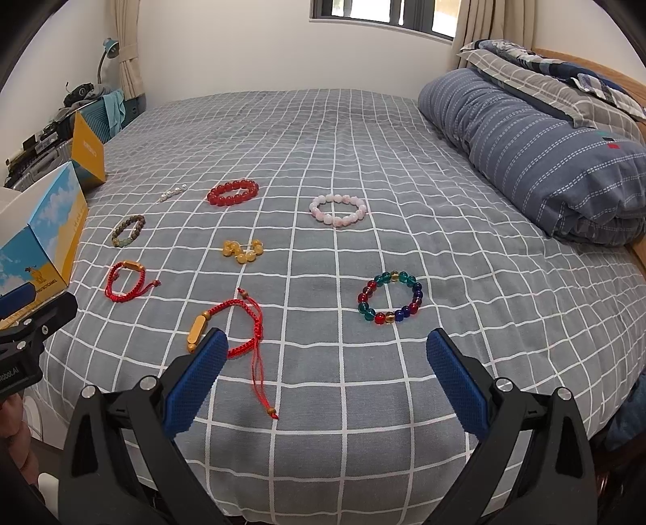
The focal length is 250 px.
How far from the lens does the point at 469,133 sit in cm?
52.8

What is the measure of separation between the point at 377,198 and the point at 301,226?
13.2cm

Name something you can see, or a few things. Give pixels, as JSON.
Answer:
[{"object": "red cord bracelet", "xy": [230, 323]}]

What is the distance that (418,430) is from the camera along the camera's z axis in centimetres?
14.2

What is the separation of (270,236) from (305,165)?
0.232 metres

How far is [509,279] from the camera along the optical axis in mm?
249

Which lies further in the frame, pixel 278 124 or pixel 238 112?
pixel 238 112

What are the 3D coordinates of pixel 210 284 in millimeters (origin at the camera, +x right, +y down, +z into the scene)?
(-120, 22, 229)

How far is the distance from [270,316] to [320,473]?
0.452 ft

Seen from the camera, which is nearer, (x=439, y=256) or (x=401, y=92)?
(x=439, y=256)

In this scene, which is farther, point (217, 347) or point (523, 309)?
point (523, 309)

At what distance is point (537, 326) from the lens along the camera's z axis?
201 millimetres

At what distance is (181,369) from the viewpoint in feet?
0.233

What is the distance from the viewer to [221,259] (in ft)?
0.838

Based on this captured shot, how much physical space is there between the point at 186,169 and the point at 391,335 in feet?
1.643

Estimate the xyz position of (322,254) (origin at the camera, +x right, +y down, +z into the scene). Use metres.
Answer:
(-0.008, -0.010, 0.271)

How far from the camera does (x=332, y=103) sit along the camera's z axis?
849mm

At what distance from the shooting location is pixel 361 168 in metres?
0.456
